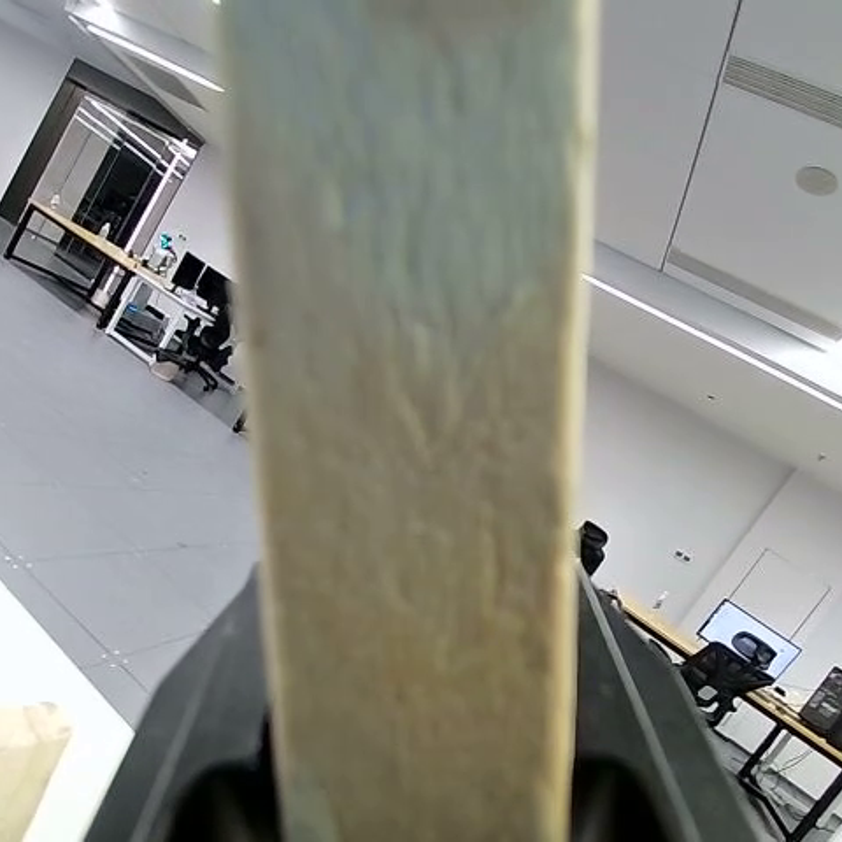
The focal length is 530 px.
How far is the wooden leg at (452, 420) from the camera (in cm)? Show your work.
Actual size ≈ 3.3 cm
Endpoints: (251, 420), (579, 420)
Apparent size = 579 − 251 = 328 px
Depth = focal length × actual size / apparent size = 530 × 3.3 / 328 = 5.3 cm
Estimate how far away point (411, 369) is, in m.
0.05
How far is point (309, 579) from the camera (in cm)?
5.5
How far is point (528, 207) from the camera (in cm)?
4.9
